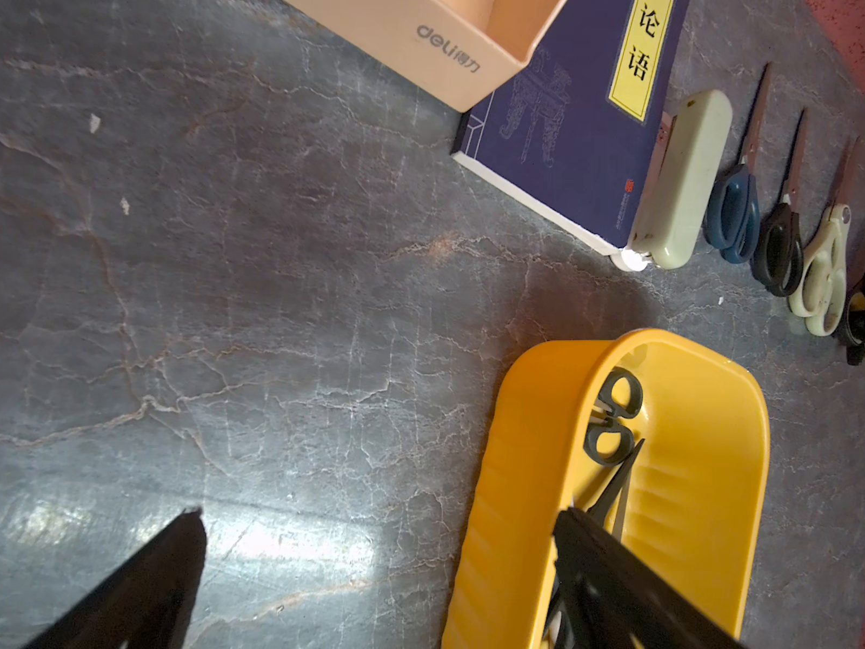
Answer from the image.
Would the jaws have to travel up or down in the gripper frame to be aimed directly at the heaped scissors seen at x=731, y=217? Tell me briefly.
The gripper should go up.

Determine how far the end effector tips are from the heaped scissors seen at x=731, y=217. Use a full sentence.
Distance from the claw tips to the heaped scissors seen at x=731, y=217 is estimated at 36.9 centimeters.

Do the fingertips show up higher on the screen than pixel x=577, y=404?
No.

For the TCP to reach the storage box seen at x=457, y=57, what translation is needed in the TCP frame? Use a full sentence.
I can touch the storage box seen at x=457, y=57 with my fingertips by moving 3.4 centimeters to the right, 11.3 centimeters up and 12.9 centimeters forward.

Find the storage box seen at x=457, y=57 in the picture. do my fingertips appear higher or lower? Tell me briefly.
In the picture, the fingertips appear lower than the storage box seen at x=457, y=57.

